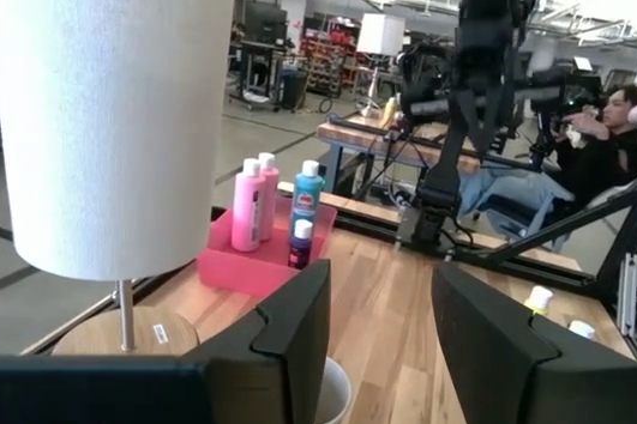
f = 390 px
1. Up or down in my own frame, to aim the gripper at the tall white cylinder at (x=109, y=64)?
Up
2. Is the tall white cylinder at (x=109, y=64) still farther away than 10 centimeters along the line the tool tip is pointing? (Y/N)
Y
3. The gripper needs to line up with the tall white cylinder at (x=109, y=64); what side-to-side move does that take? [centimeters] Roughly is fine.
Left: 16 centimeters
